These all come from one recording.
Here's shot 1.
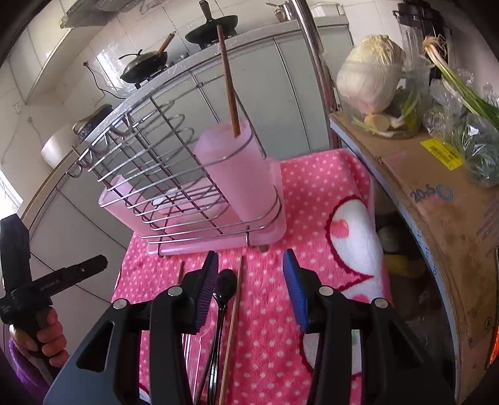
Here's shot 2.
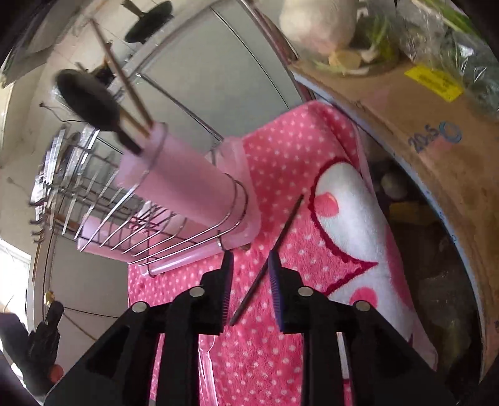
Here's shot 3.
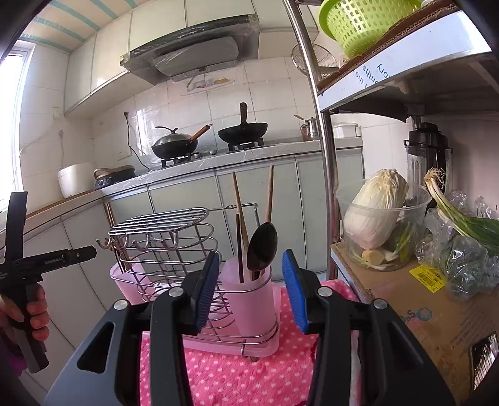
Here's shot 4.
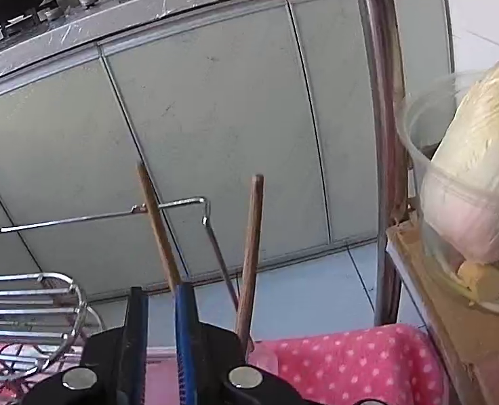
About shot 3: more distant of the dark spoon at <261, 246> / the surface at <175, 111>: surface at <175, 111>
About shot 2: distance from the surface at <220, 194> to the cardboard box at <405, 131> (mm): 211
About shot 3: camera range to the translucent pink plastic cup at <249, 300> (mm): 199
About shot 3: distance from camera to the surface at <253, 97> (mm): 1321
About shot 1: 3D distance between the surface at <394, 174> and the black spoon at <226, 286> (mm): 298
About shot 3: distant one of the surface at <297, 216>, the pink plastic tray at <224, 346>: surface at <297, 216>
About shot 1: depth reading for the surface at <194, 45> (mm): 945
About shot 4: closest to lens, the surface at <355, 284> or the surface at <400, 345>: surface at <400, 345>
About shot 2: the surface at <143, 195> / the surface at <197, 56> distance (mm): 765
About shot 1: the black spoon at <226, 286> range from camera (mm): 246
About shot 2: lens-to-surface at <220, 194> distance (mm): 176
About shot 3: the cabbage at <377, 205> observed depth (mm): 323
